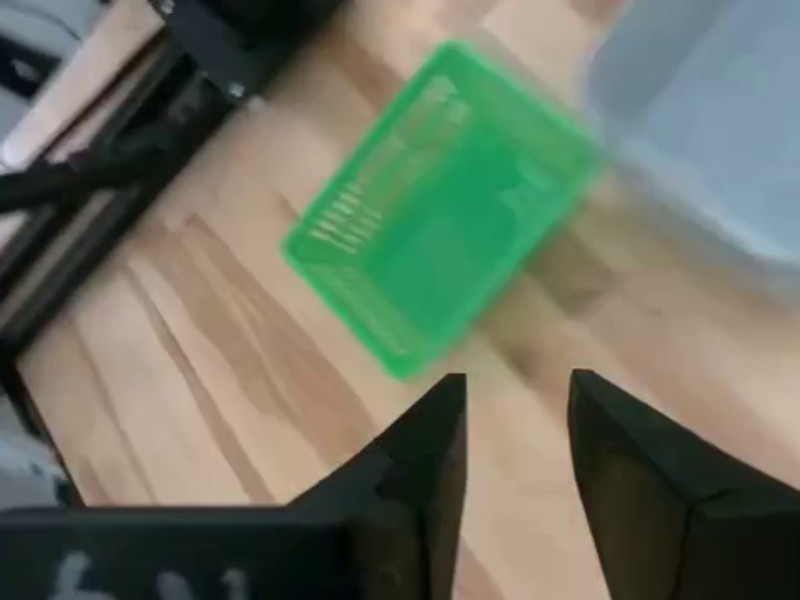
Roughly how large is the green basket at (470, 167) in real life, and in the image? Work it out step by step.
Physical size ≈ 15.3 cm
Edge pixels: (342, 319), (532, 96)
Apparent size = sqrt((532 - 342)^2 + (319 - 96)^2) = 293 px
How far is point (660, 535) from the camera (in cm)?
6.5
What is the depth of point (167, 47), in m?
0.399
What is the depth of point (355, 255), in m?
0.343
